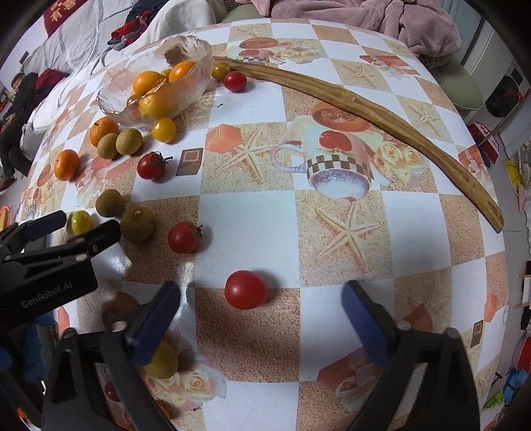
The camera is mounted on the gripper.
The width across the red tomato works out to 24mm.
The red tomato lies at roughly 103mm from the camera.
Out of the longan and the long curved wooden stick, closest to the camera is the longan.
